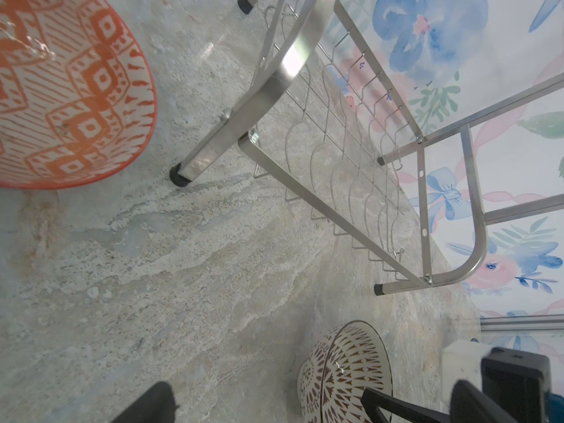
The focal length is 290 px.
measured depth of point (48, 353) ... 16.3 centimetres
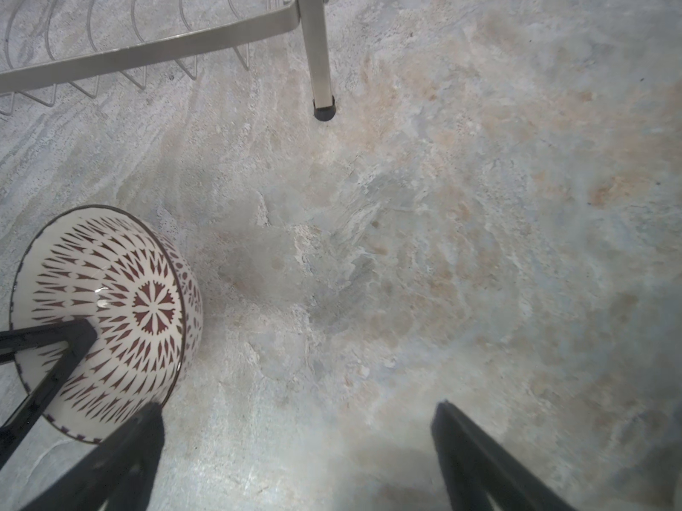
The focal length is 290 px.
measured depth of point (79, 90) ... 21.7 centimetres
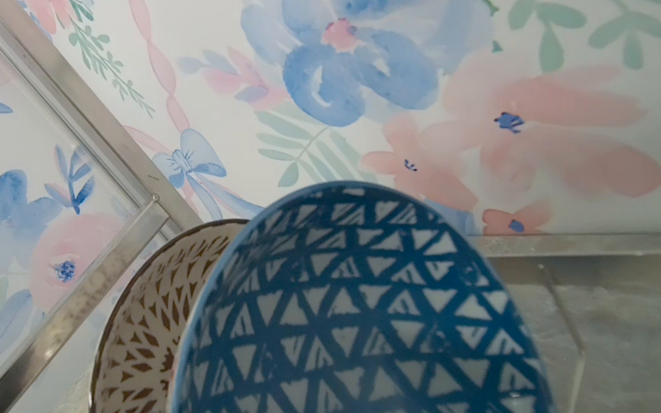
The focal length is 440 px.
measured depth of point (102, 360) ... 14.8 centimetres
